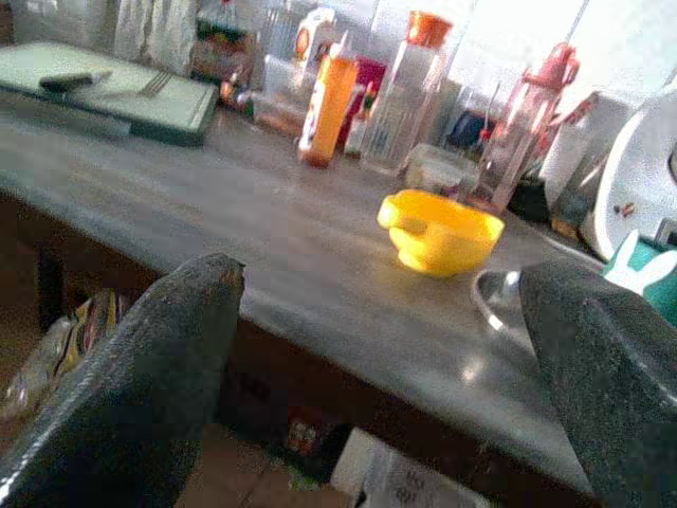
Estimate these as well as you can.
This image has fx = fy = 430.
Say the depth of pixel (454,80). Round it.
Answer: The camera is 84 cm from pixel (454,80).
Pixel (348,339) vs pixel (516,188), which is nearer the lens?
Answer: Pixel (348,339) sits closer.
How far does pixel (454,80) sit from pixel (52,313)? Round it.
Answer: roughly 107 cm
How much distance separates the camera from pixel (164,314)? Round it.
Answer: Close to 7 cm.
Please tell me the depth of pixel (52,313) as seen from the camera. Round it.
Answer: Looks like 104 cm.
